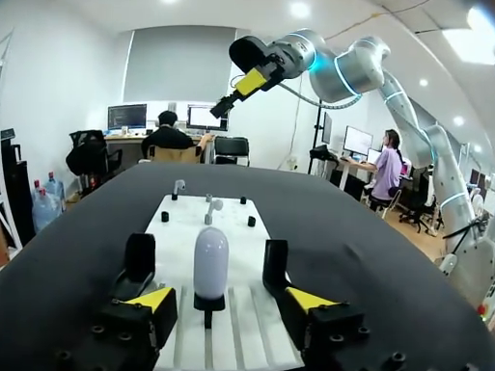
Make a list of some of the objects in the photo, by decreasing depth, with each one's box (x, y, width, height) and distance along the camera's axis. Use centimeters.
computer monitor: [186, 105, 42, 26]; 235.6 cm
computer monitor: [367, 148, 14, 16]; 234.4 cm
computer monitor: [344, 126, 28, 30]; 231.5 cm
computer monitor: [108, 104, 39, 26]; 220.8 cm
computer monitor: [322, 113, 10, 32]; 200.8 cm
black office chair: [214, 137, 36, 30]; 163.6 cm
black office chair: [66, 130, 57, 66]; 159.2 cm
white capsule-shaped object: [194, 226, 35, 74]; 12.8 cm

